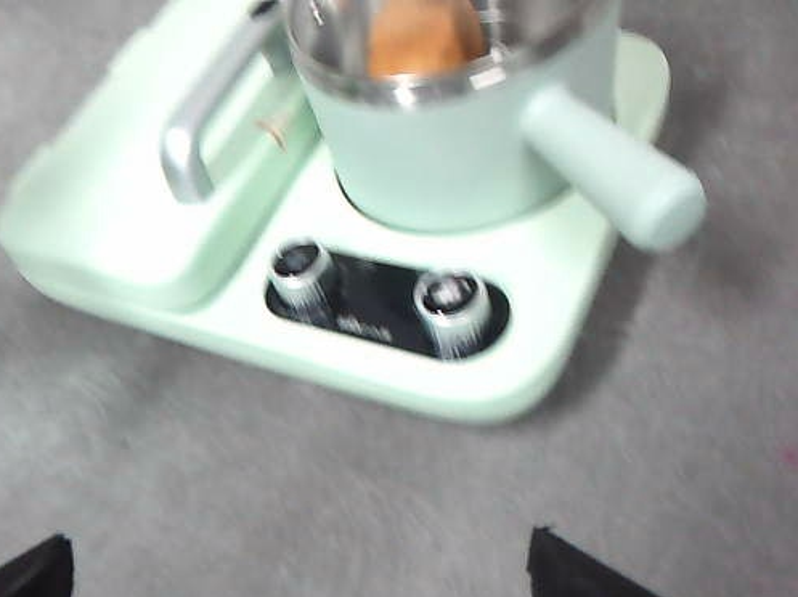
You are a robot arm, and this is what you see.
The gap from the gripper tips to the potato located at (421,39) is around 29 centimeters.
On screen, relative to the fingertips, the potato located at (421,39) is higher.
